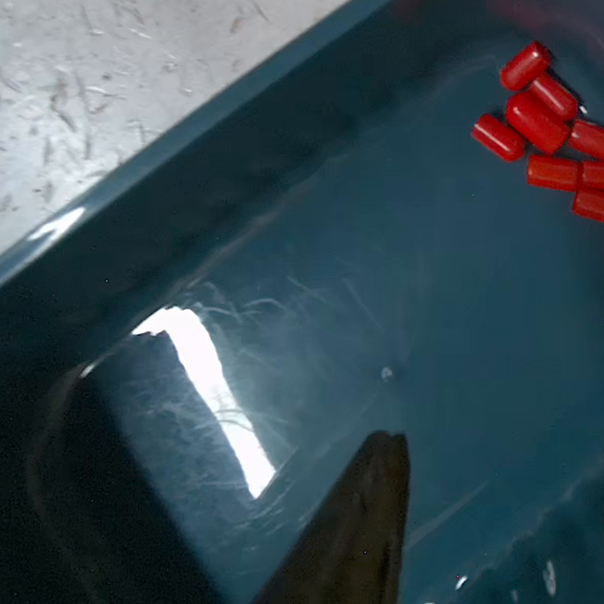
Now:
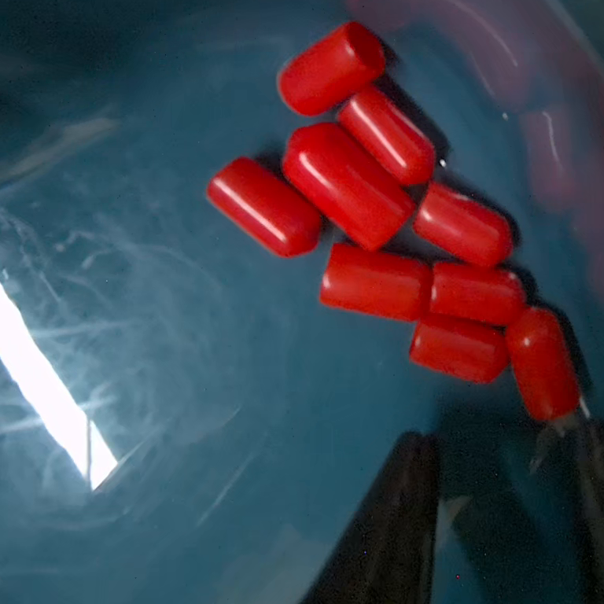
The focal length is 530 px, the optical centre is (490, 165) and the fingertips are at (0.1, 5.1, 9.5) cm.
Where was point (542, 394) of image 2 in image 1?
out of view
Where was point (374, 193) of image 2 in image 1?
[550, 124]
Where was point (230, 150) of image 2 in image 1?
[471, 112]
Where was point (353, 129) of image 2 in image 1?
[536, 94]
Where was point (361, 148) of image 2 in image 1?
[541, 103]
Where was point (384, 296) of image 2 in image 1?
[559, 177]
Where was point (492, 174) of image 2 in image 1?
out of view
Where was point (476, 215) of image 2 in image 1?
[601, 132]
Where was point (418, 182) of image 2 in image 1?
[570, 117]
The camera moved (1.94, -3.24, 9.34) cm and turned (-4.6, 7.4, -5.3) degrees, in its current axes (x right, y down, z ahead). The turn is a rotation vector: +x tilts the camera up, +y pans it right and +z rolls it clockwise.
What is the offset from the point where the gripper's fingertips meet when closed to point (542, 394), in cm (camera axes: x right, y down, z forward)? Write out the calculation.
Same point in image 1: out of view, so can't triangulate
Depth by eye ≈ 9.8 cm
Right of the camera ≈ 1.0 cm
Down from the camera ≈ 4.0 cm
From the fingertips = (right, down, depth) - fingertips = (1.0, 4.0, 9.8) - (0.1, 5.1, 9.5) = (0.9, -1.1, 0.3) cm
Would closing now pinch that exact spot? maybe
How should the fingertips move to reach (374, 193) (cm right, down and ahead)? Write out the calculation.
Same point in image 1: (550, 124)
Lens distortion: small
Corrected for the turn = (550, 124) rotated by (4.6, -7.4, 5.3) degrees = (487, 84)
Disparity in x = 487 - 374 = 113 px
Pixels from centre = 487 - 490 = -3 px
Depth = (focal length · move right - pixels from centre · move ahead) / disparity = (530 · 1.94 - (-3) · 9.34) / 113 = (1028.2 - (-28.02)) / 113 = 1056.22 / 113 = 9.3 cm
Right of the camera = (x - centre x) · depth / focal length = (374 - 490) · 9.3 / 530 = -2.0 cm
Down from the camera = (y - centre y) · depth / focal length = (193 - 165) · 9.3 / 530 = 0.5 cm
From the fingertips = (right, down, depth) - fingertips = (-2.0, 0.5, 9.3) - (0.1, 5.1, 9.5) = (-2.1, -4.6, -0.2) cm
Would closing now pinch that exact spot? no
